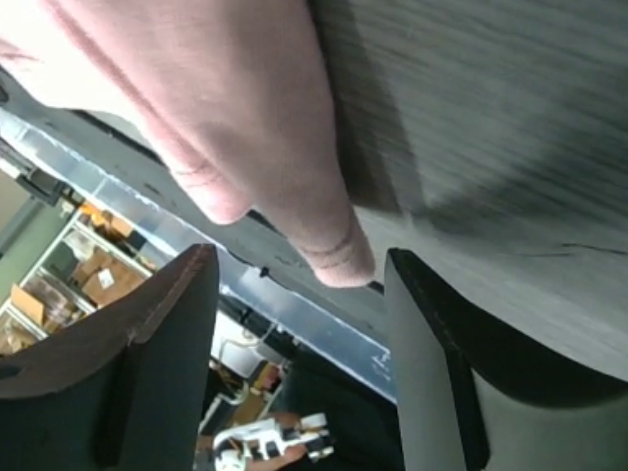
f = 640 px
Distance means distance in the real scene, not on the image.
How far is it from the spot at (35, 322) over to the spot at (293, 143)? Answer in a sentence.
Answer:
The spot at (293, 143) lies at a distance from the spot at (35, 322) of about 170.1 in.
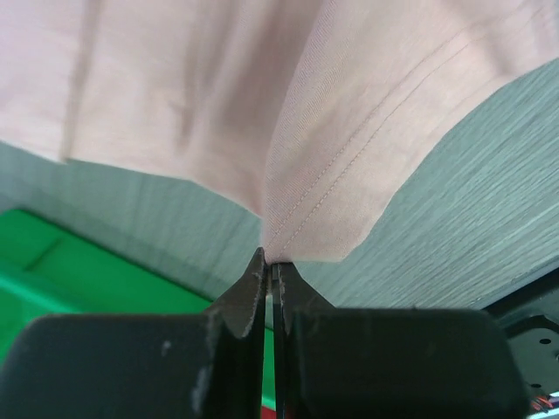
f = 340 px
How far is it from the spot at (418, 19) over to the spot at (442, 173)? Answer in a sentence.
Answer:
The spot at (442, 173) lies at a distance from the spot at (418, 19) of about 3.0 in.
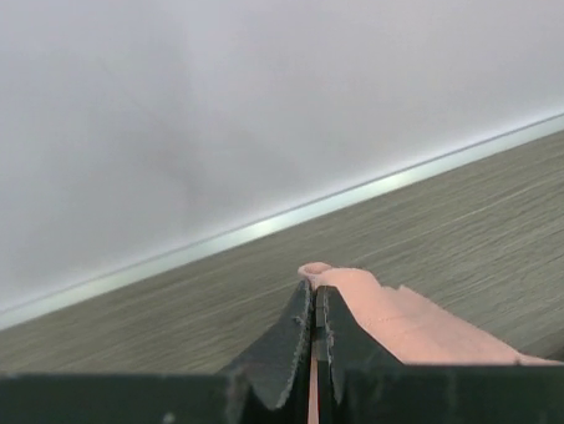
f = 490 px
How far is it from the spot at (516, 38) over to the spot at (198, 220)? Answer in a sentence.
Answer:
The spot at (198, 220) lies at a distance from the spot at (516, 38) of about 9.4 in.
